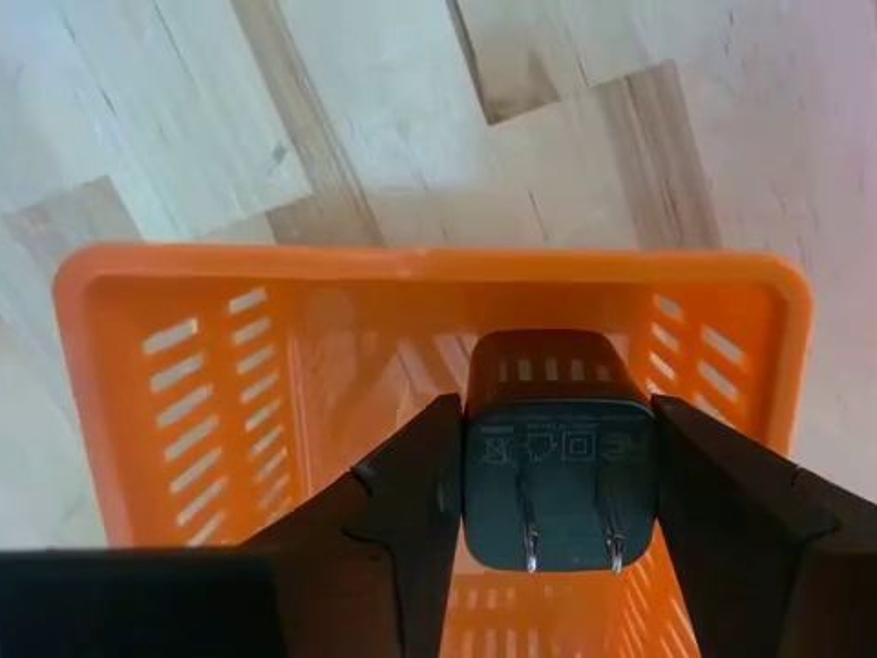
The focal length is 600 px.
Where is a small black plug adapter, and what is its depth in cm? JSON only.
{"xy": [550, 465], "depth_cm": 9.4}
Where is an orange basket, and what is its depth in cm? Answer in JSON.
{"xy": [203, 395], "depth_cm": 11.6}
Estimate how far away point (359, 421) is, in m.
0.152
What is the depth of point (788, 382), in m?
0.091
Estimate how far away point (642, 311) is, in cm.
13.9
